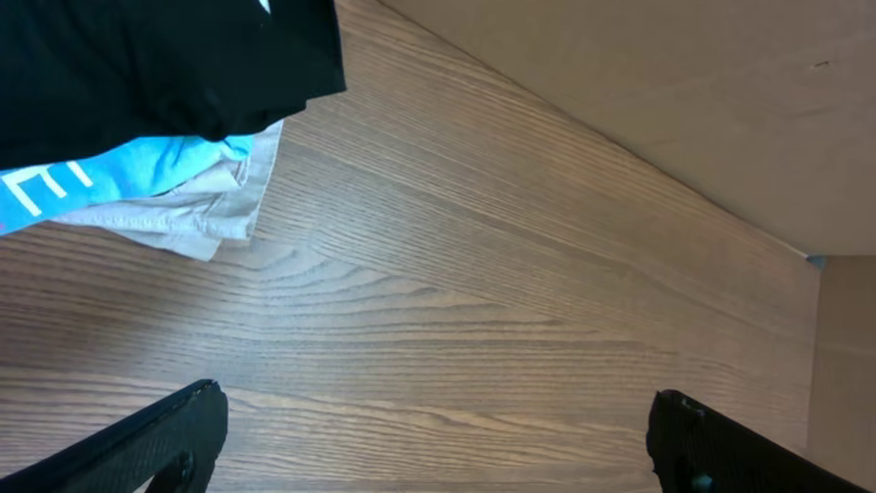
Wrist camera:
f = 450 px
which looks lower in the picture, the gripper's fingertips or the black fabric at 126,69 The gripper's fingertips
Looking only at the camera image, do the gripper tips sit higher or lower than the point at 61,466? Higher
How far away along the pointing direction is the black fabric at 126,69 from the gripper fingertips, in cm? About 14 cm
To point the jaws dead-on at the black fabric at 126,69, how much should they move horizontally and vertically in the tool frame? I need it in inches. Left: 5 in, then up: 2 in
